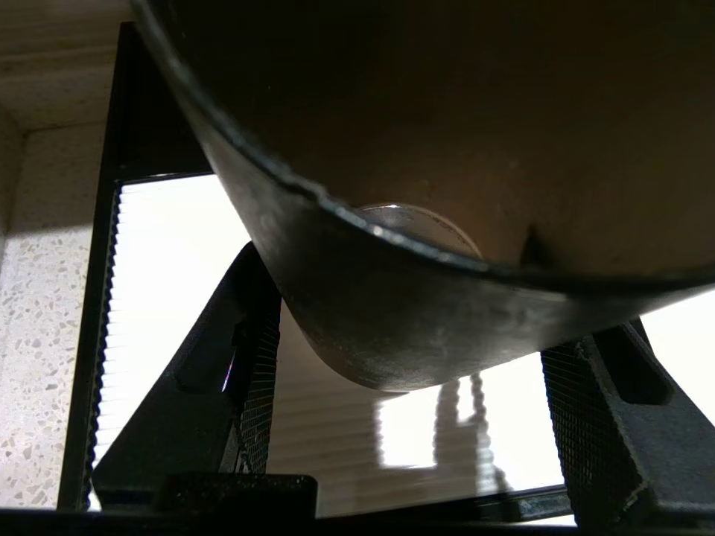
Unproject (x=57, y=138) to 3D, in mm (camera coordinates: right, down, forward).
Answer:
(-196, -84, 319)

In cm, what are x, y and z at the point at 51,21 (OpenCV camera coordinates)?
(-17.3, -13.9, 27.6)

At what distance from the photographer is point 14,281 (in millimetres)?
274

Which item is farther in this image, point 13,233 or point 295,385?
point 13,233

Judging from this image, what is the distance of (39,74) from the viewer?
0.288 metres

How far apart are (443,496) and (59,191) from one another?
0.920 feet

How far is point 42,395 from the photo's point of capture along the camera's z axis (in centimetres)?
24.4

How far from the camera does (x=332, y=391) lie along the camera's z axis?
0.713ft

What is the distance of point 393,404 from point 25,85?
0.284 meters

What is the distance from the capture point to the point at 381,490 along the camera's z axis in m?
0.196

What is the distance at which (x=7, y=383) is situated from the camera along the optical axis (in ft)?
0.813

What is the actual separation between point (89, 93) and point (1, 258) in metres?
0.113

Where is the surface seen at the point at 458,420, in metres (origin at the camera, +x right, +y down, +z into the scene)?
(0.043, 0.066, 0.206)

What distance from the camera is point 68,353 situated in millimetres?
254

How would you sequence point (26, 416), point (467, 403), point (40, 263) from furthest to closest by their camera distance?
point (40, 263) → point (26, 416) → point (467, 403)

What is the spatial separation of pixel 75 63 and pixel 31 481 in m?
0.231

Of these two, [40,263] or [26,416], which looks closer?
[26,416]

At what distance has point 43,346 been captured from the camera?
0.256 m

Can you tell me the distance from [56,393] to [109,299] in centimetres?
8.4

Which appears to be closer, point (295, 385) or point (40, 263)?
point (295, 385)

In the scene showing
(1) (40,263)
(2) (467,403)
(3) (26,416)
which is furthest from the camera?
(1) (40,263)

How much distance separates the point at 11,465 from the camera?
0.230 meters

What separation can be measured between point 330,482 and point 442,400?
0.191 feet
